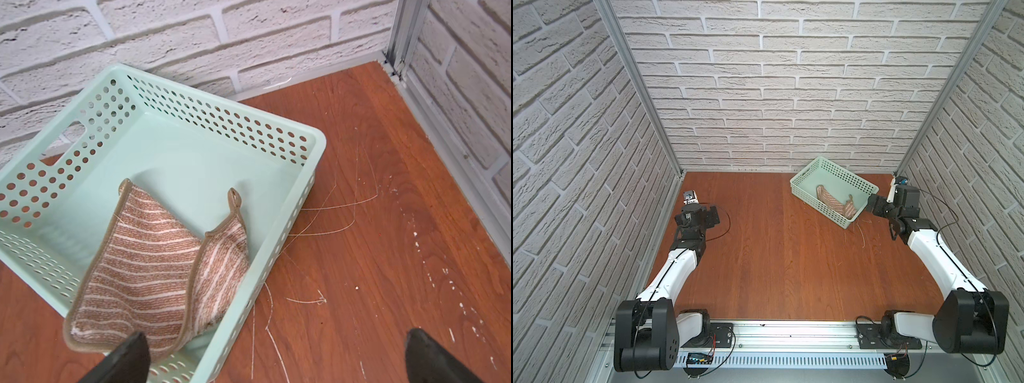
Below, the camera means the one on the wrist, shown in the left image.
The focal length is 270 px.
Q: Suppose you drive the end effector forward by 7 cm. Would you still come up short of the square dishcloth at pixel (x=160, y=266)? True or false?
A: True
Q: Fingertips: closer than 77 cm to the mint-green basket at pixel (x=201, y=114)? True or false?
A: True
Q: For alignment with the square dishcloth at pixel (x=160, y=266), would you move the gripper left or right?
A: I'd say left.
